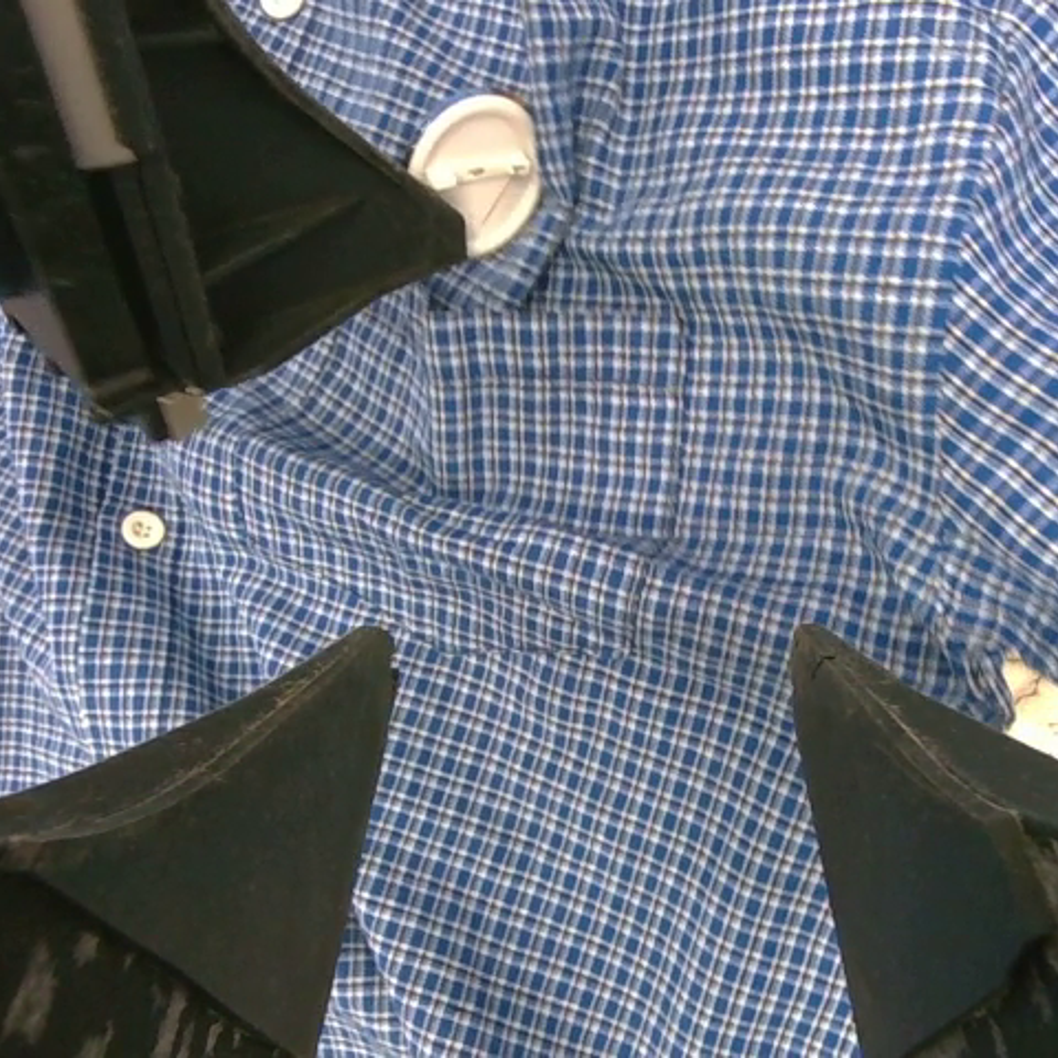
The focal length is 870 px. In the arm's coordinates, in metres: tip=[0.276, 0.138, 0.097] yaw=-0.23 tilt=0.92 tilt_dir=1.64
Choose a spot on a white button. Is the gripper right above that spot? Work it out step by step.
White button: pixel (477, 155)
Where the gripper would land: (714, 605)
Offset right in the image ≈ -0.055 m
Offset up in the image ≈ 0.117 m
Image right, in the arm's axes = (cos(yaw), sin(yaw)) = (cos(-0.23), sin(-0.23)) = (0.974, -0.228)
Image up, in the arm's axes = (-sin(yaw), cos(yaw)) = (0.228, 0.974)
Move = offset right · image right + offset up · image up = -0.055 · (0.974, -0.228) + 0.117 · (0.228, 0.974) = (-0.027, 0.126) m
Goal = tip + move = (0.276, 0.138) + (-0.027, 0.126) = (0.249, 0.264) m
Length of the move = √((-0.027)² + 0.126²) = 0.129 m
Lined up (within 0.02 m)? 0.129 ≥ 0.02, so no
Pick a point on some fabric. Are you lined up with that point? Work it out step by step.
Fabric: pixel (898, 320)
Where the gripper would land: (714, 605)
Offset right in the image ≈ 0.048 m
Offset up in the image ≈ 0.065 m
Image right, in the arm's axes = (cos(yaw), sin(yaw)) = (cos(-0.23), sin(-0.23)) = (0.974, -0.228)
Image up, in the arm's axes = (-sin(yaw), cos(yaw)) = (0.228, 0.974)
Move = offset right · image right + offset up · image up = 0.048 · (0.974, -0.228) + 0.065 · (0.228, 0.974) = (0.062, 0.052) m
Goal = tip + move = (0.276, 0.138) + (0.062, 0.052) = (0.338, 0.190) m
Length of the move = √(0.062² + 0.052²) = 0.081 m
Lined up (within 0.02 m)? 0.081 ≥ 0.02, so no
